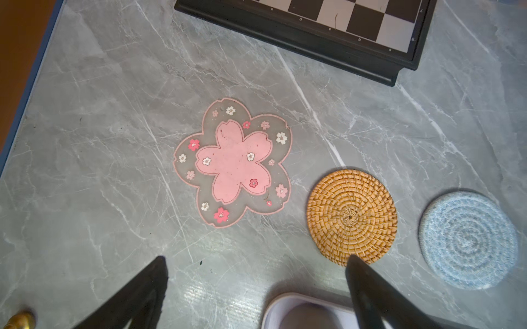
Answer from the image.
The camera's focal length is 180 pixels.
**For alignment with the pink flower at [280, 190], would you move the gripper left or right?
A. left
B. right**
B

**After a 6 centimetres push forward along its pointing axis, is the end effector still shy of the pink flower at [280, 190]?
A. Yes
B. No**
A

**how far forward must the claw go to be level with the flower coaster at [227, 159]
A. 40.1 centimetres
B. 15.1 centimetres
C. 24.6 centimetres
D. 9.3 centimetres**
B

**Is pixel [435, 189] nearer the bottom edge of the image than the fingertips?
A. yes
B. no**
B

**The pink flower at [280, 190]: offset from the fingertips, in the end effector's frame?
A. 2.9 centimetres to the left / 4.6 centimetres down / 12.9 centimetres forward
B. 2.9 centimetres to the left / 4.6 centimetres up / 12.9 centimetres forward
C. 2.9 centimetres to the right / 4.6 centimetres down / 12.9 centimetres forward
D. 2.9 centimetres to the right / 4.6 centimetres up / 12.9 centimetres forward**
C

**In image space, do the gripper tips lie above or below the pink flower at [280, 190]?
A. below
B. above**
A

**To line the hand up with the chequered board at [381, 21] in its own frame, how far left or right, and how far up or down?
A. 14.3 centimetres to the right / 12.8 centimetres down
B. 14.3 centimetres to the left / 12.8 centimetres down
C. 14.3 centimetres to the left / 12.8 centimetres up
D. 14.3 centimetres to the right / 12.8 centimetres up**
D

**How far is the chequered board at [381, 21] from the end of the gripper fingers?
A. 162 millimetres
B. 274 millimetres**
B

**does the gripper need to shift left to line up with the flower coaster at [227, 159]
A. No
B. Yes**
B

